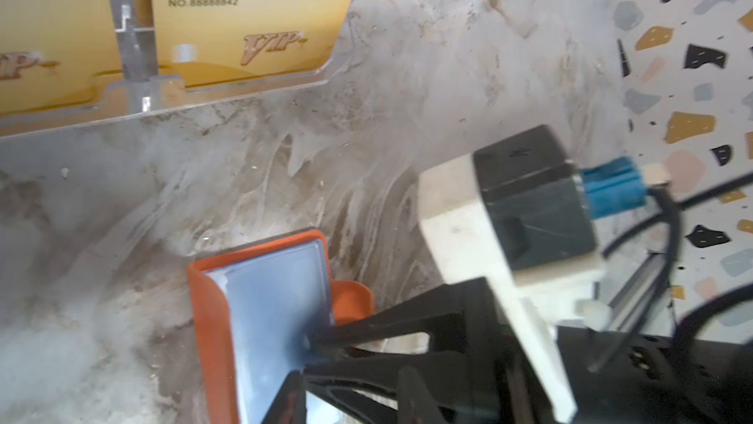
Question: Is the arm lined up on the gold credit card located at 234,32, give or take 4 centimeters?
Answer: No.

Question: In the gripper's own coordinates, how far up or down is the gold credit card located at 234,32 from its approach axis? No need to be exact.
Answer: The gripper should go 3 inches up.

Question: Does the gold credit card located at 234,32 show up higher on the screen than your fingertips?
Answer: Yes.

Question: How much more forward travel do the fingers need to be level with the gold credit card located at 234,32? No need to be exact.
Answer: 4 inches from the fingertips.

